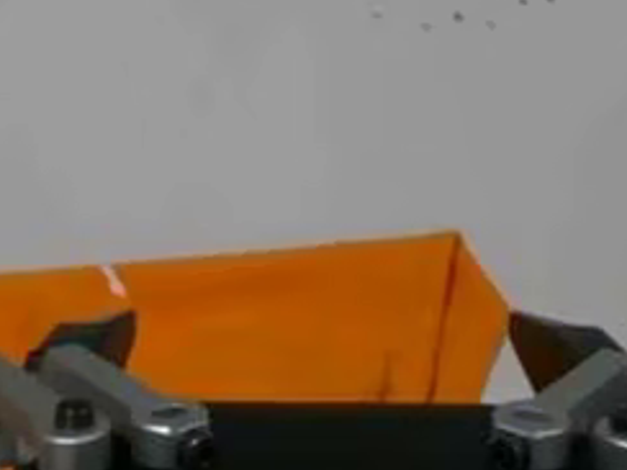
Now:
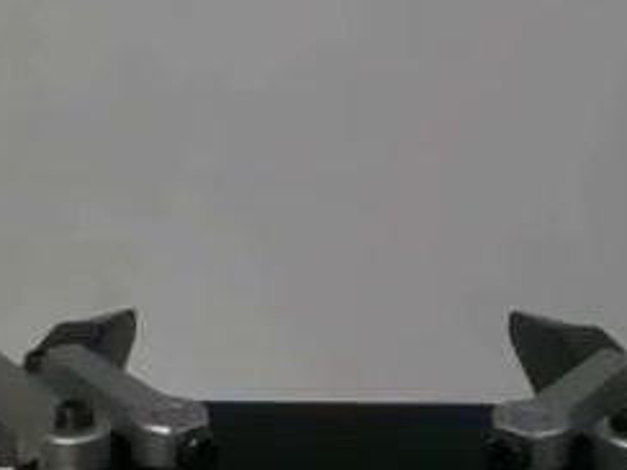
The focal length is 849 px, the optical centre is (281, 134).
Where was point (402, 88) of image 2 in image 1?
[407, 191]
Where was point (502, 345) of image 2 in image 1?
hidden
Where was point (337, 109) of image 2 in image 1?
[347, 207]
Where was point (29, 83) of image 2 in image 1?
[77, 162]
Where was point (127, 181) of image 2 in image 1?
[156, 262]
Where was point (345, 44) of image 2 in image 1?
[360, 145]
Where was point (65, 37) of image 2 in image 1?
[112, 119]
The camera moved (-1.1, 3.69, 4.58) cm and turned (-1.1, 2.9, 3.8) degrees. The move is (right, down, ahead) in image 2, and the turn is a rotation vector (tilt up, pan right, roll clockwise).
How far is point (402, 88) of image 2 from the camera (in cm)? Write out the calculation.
Match in image 1: (407, 191)
Lens distortion: small
With the camera's turn undone = (407, 191) rotated by (1.1, -2.9, -3.8) degrees = (366, 167)
Shift in y = 167 − 88 = 79 px
Pixels from centre = 167 − 134 = 33 px
Depth = (focal length × move down − pixels from centre × move ahead) / shift = (849 × 3.69 − 33 × 4.58) / 79 = (3132.81 − 151.14) / 79 = 2981.67 / 79 = 37.7 cm
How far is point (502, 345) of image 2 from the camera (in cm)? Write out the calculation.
Match in image 1: hidden, so can't triangulate
Estimated depth ≈ 28.9 cm
